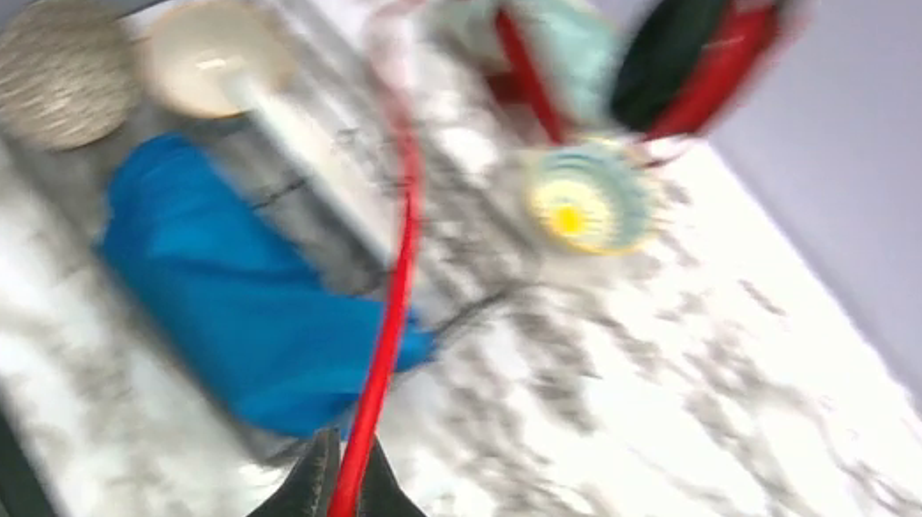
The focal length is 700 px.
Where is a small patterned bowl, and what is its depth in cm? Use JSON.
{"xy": [590, 194], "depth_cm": 65.0}
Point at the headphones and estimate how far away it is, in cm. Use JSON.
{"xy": [709, 34], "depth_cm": 31.6}
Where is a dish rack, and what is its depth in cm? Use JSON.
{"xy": [477, 254], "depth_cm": 62.2}
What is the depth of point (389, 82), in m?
0.670
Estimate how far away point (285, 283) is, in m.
0.447
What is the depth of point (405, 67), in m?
0.681
